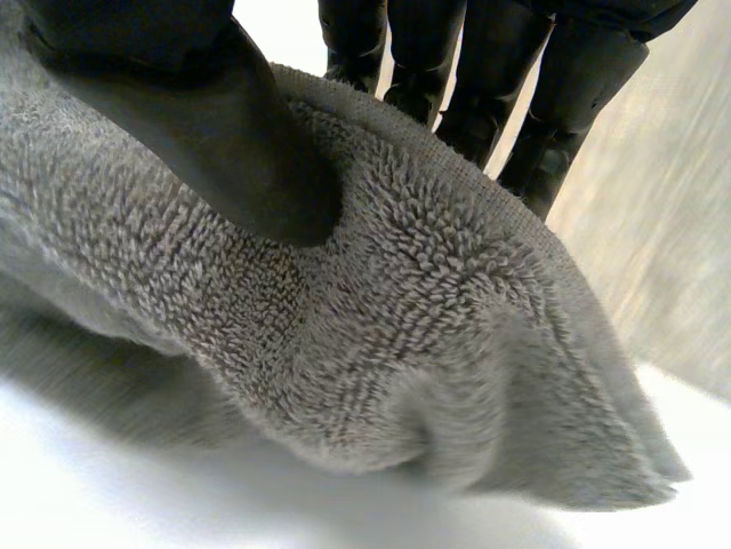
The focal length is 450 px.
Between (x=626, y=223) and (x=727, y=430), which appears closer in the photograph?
(x=727, y=430)

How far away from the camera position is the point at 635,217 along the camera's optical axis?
0.557m

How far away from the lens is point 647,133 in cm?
54.7

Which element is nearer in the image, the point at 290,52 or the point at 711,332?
the point at 711,332

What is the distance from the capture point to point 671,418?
1.382 ft

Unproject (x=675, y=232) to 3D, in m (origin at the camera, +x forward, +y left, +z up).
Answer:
(0.528, -0.372, 0.045)

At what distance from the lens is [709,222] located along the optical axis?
505 millimetres

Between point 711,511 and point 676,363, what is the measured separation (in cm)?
28.2

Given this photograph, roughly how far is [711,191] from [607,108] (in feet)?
0.529

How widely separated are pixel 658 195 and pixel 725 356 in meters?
0.197

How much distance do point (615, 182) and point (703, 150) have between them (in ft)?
0.311

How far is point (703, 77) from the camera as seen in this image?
508 mm

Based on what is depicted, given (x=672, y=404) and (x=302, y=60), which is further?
(x=302, y=60)

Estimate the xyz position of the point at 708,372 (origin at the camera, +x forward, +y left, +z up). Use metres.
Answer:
(0.508, -0.396, -0.116)

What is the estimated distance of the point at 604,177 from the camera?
1.909ft

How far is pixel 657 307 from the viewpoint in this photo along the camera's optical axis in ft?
1.779

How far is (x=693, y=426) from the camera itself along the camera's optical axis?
0.418 metres
